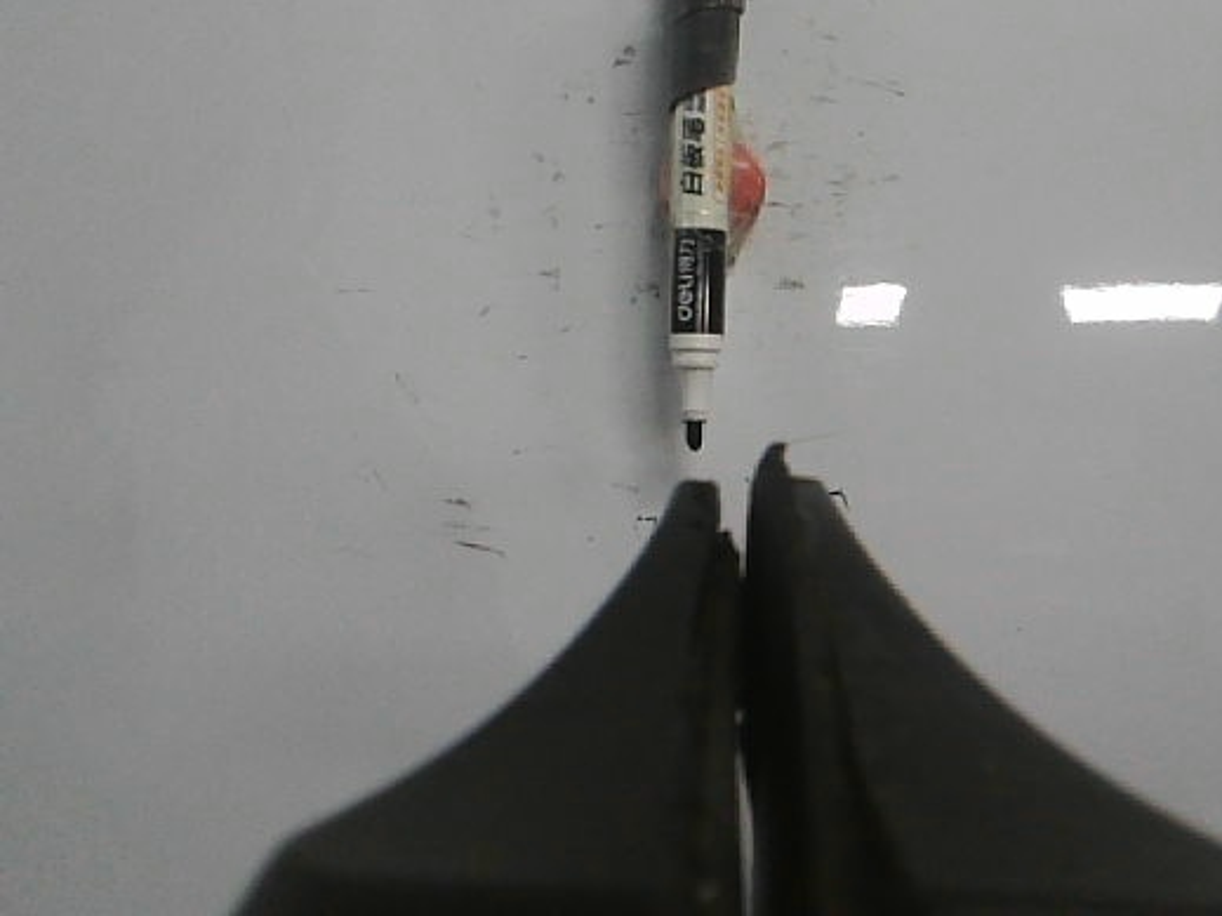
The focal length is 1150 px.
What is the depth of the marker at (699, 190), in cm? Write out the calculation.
True size ≈ 1.6 cm
Edges: (669, 190), (731, 190)
Size in the image = 731 − 669 = 62 px
Depth = focal length × true size ÷ size in the image = 1150 × 1.6 ÷ 62 = 29.7 cm
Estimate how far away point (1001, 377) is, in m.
0.328
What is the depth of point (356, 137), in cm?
33.0
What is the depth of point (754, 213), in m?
0.322
